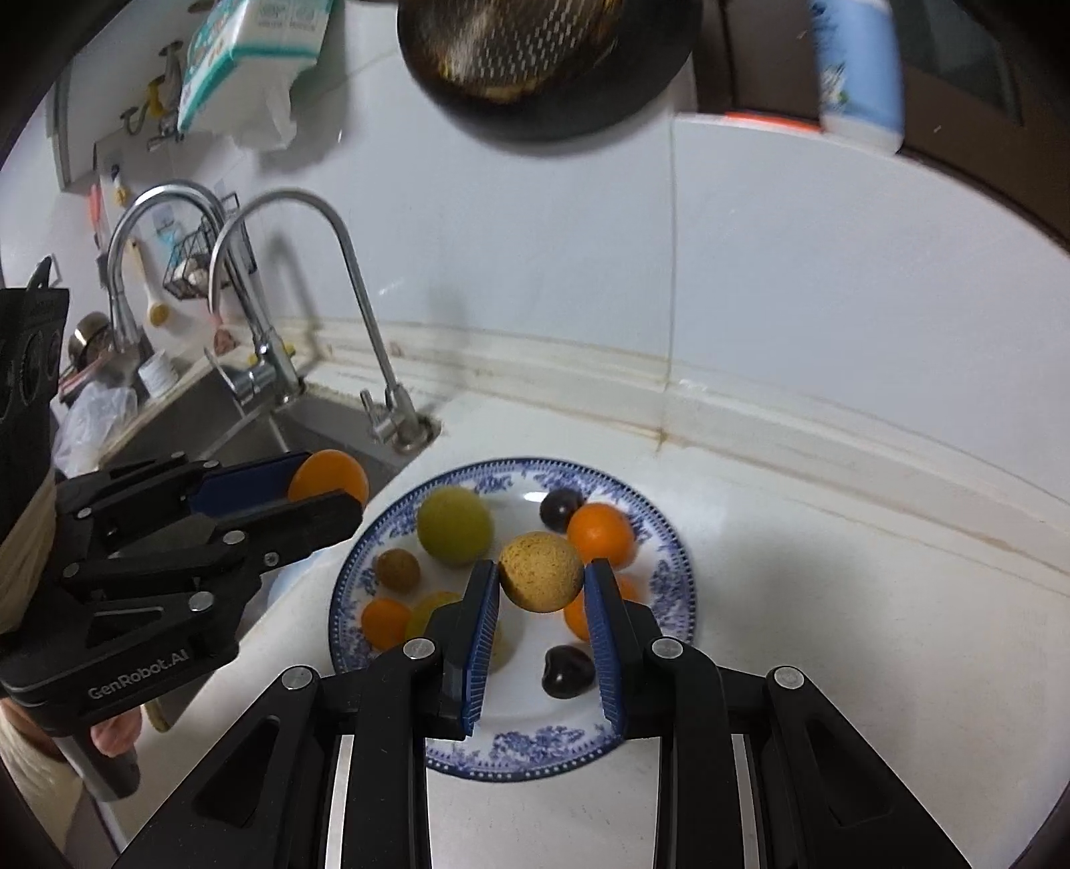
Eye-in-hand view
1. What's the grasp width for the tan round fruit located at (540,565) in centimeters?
2.4 cm
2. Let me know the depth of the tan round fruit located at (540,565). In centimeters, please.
11.2 cm
